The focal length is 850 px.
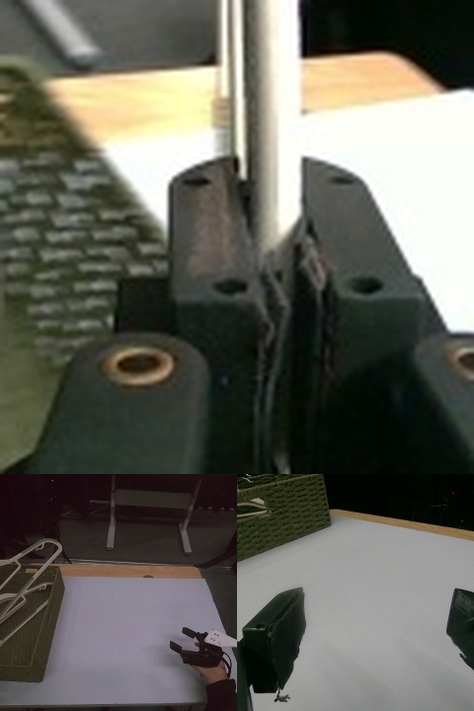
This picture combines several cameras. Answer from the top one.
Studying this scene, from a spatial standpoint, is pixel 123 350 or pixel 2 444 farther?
pixel 2 444

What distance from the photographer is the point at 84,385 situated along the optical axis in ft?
0.227

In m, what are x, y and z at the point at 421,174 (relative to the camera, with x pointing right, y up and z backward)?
(0.148, 0.051, -0.700)

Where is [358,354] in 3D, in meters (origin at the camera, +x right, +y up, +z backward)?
(0.011, -0.011, -0.079)

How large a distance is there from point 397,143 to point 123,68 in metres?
1.278

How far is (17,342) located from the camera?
39.6cm

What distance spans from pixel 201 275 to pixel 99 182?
0.852 feet

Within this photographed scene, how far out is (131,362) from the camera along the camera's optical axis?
2.93 inches

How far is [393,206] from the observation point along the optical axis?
644 millimetres

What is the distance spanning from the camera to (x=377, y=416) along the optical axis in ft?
0.263

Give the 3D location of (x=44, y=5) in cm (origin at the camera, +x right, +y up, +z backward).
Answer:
(-43.9, 52.6, -189.1)

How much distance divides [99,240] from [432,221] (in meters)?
0.367

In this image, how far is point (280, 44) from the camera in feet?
0.297

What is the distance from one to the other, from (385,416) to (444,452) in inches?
0.57

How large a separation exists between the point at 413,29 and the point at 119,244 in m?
1.481

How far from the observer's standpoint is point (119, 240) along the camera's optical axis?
0.334 metres

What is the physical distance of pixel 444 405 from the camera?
67 mm

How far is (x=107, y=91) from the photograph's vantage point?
0.632 metres

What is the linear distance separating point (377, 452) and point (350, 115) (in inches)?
25.95
